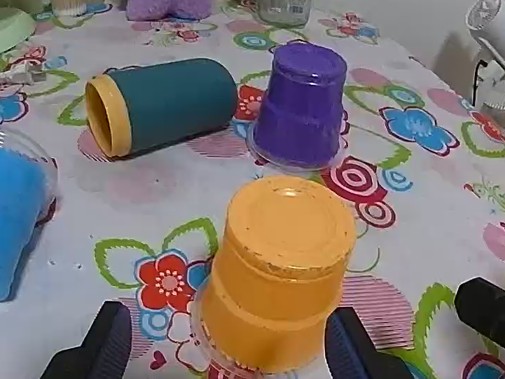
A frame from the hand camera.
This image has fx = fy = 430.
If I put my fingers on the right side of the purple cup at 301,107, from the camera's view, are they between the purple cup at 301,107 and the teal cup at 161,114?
no
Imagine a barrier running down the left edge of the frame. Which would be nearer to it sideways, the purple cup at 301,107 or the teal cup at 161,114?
the teal cup
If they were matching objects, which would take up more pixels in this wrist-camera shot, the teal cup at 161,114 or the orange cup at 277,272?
the orange cup
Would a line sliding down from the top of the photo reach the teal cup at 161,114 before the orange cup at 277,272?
yes
